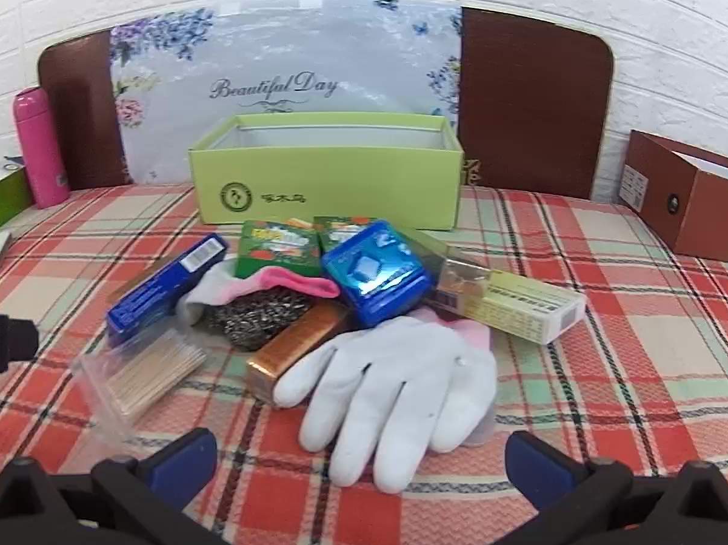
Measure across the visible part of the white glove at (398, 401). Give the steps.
Actual span ≈ 8.8 cm
Edges: (344, 334), (438, 451)
Span in pixels = √((438 - 344)² + (451 - 334)²) = 150 px
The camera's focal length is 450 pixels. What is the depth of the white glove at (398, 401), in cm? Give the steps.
Distance from the camera = focal length · actual span / span in pixels = 450 · 8.8 / 150 = 26.4 cm
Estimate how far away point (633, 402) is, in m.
0.277
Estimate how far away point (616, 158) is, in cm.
55.4
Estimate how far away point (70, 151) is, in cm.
59.1
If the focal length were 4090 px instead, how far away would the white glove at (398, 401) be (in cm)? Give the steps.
Distance from the camera = focal length · actual span / span in pixels = 4090 · 8.8 / 150 = 239.9 cm
